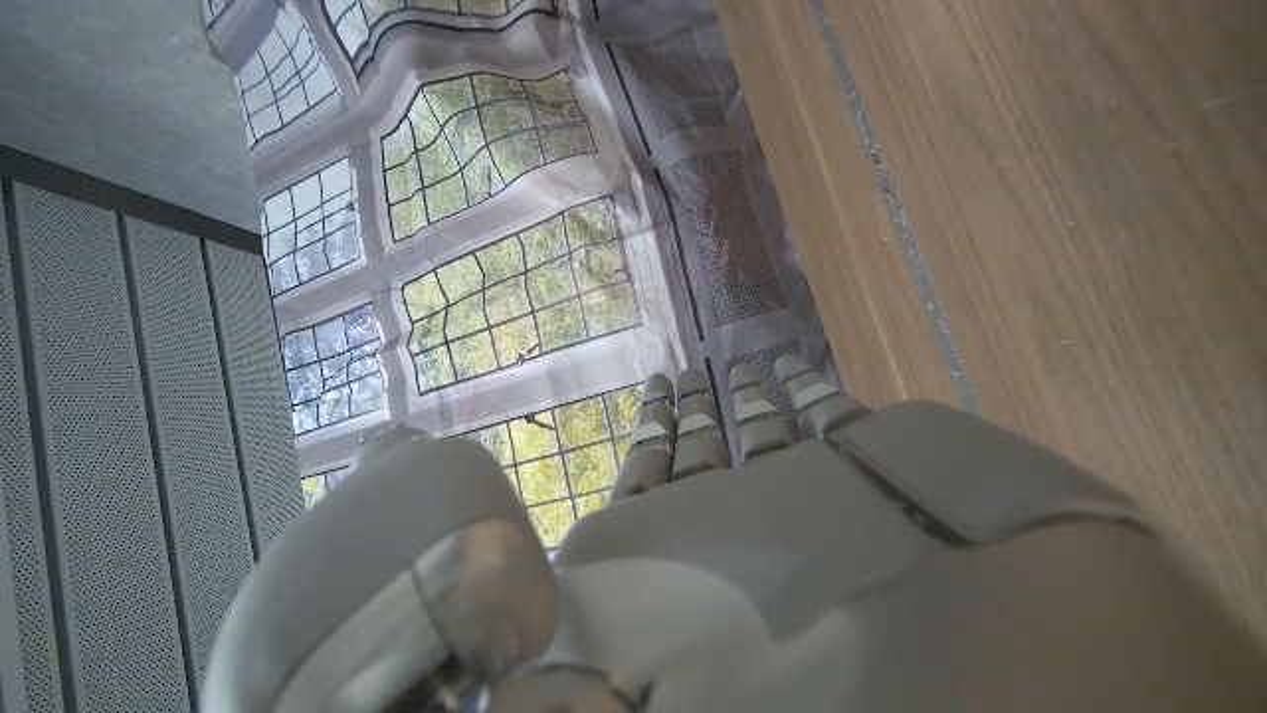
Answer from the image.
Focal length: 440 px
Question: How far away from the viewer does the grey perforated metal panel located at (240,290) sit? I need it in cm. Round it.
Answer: about 135 cm

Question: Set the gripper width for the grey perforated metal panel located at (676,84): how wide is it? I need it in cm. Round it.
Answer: about 10 cm

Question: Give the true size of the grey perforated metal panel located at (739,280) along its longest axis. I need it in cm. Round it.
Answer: about 20 cm

